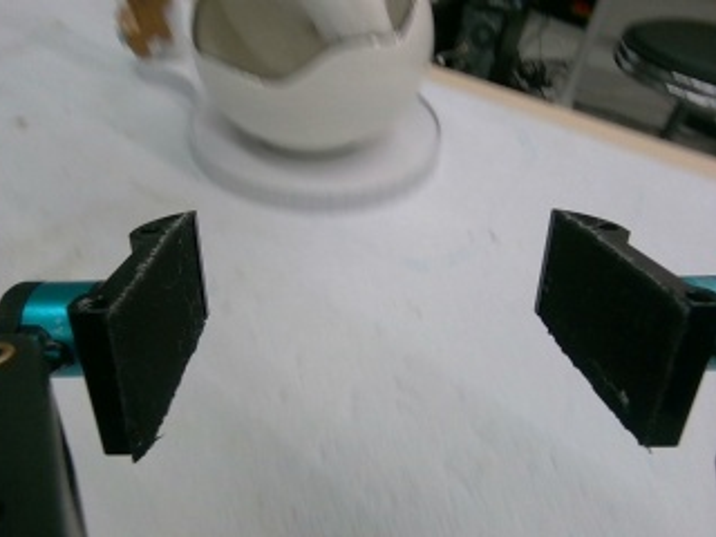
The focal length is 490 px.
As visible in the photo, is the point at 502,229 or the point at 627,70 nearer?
the point at 502,229

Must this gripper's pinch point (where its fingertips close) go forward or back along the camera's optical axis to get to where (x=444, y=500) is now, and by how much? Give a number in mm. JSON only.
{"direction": "forward", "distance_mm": 59}

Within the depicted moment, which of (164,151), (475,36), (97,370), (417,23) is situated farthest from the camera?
(475,36)

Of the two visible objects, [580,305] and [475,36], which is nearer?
[580,305]

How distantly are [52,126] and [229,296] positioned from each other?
0.199 m

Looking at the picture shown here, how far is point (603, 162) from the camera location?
0.343 meters

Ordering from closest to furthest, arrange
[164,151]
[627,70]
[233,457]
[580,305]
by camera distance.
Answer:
[580,305], [233,457], [164,151], [627,70]

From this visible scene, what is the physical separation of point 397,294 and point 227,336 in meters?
0.083

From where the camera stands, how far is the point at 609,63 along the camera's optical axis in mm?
2145

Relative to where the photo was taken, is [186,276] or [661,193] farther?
[661,193]

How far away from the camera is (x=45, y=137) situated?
30.4cm

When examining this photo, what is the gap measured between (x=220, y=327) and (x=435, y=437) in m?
0.102

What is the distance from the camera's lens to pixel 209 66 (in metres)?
0.249

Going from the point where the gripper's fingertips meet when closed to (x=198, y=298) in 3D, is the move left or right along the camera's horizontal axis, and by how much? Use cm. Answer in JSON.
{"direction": "left", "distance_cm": 3.9}

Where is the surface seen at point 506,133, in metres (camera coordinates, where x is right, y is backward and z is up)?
(0.108, -0.360, 0.099)

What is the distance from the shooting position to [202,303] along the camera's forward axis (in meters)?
0.112

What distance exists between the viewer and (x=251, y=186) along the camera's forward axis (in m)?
0.274

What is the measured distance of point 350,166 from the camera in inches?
11.34

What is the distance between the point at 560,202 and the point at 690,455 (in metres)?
0.158

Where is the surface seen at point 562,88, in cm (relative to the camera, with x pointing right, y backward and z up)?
(71.3, -173.1, 63.0)

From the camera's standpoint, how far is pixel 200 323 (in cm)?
10.9

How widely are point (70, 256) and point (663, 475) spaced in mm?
274

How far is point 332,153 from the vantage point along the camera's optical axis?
291mm

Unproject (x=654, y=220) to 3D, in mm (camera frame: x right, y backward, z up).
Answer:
(178, -301, 29)

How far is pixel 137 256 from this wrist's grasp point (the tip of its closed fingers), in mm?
51

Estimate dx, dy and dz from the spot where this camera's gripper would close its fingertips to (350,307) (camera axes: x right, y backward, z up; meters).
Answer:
(-0.007, -0.116, -0.012)

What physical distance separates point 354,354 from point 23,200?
0.205m
